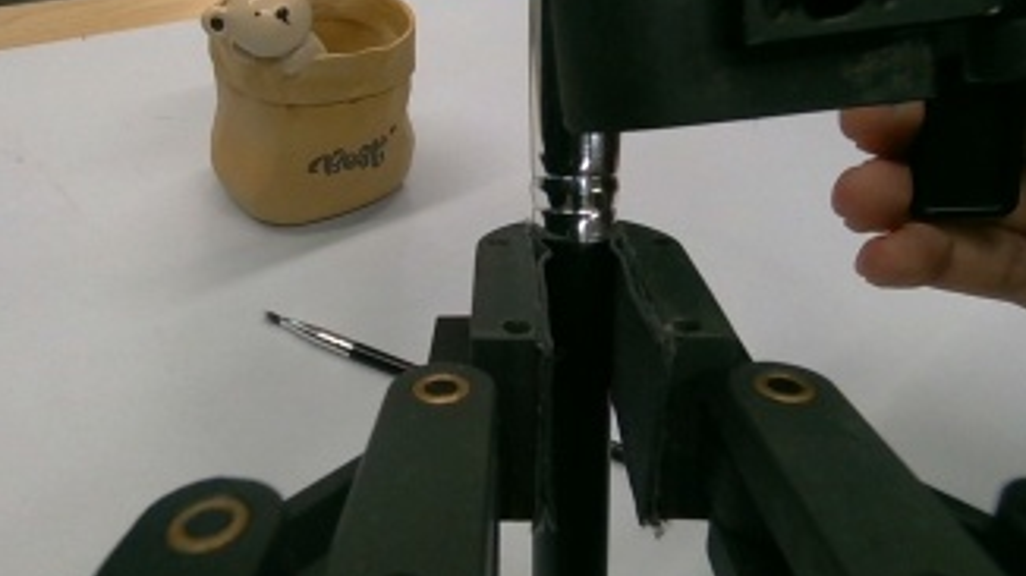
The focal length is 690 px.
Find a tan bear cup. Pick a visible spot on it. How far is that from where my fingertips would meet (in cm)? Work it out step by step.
Where the fingertips would meet: at (562, 288), depth: about 11.4 cm
Tan bear cup: at (310, 130), depth: about 25.7 cm
Ahead = object depth - fingertip depth = 25.7 - 11.4 = 14.3 cm
Right of the fingertips: about -8.3 cm
Down from the fingertips: about -5.0 cm
Total distance = sqrt(ahead^2 + right^2 + down^2) = sqrt(14.3^2 + (-8.3)^2 + (-5.0)^2) = 17.3 cm
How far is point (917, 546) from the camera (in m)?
0.049
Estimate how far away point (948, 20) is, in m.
0.071
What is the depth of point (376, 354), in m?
0.242
